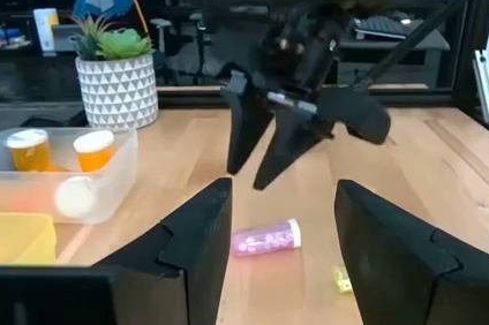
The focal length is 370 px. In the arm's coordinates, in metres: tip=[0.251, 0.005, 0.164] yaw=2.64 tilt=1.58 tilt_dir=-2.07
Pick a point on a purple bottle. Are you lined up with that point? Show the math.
Purple bottle: at (266, 239)
Where the gripper would land, going straight down: below the image
Error right in the image ≈ 0.004 m
Error up in the image ≈ 0.199 m
Image right, in the arm's axes = (cos(yaw), sin(yaw)) = (cos(2.64), sin(2.64)) = (-0.877, 0.481)
Image up, in the arm's axes = (-sin(yaw), cos(yaw)) = (-0.481, -0.877)
Move = error right × image right + error up × image up = 0.004 × (-0.877, 0.481) + 0.199 × (-0.481, -0.877) = (-0.099, -0.173) m
New position = tip + move = (0.251, 0.005) + (-0.099, -0.173) = (0.152, -0.168) m
Length of the move = √((-0.099)² + (-0.173)²) = 0.199 m
Lined up (within 0.02 m)? 0.199 ≥ 0.02, so no
